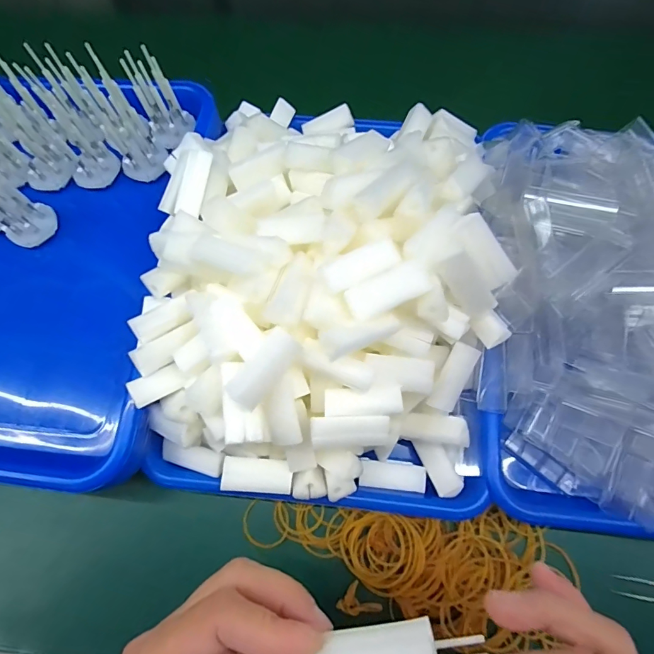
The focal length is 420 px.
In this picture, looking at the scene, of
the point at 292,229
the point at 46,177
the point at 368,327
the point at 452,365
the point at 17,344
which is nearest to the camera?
the point at 368,327

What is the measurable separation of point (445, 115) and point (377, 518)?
321mm

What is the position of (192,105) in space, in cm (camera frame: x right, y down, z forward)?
(-11.6, -19.1, 35.9)

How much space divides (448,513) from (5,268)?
0.430m

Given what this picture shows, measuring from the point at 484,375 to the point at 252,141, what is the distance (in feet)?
0.806

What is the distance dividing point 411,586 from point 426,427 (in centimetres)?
10.1

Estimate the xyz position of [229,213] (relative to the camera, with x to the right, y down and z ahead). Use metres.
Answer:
(-0.062, -0.072, 0.267)

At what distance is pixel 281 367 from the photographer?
22.6 cm

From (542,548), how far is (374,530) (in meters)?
0.116

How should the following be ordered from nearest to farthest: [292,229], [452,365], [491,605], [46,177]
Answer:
[491,605]
[292,229]
[452,365]
[46,177]

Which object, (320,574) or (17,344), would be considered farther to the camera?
(17,344)

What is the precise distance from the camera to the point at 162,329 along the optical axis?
0.262 metres

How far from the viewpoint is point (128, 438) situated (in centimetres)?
26.5

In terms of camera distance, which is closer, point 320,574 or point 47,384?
point 320,574

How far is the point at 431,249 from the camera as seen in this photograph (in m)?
0.233

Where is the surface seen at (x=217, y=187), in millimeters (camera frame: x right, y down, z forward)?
(-79, -100, 300)

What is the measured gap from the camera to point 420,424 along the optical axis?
295 mm

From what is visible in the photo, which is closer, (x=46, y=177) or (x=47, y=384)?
(x=46, y=177)

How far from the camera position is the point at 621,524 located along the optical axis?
0.267m

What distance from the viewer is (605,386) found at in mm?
274

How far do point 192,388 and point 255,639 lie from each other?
0.412ft

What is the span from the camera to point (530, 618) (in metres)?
0.159

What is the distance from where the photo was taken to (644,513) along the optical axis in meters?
0.263
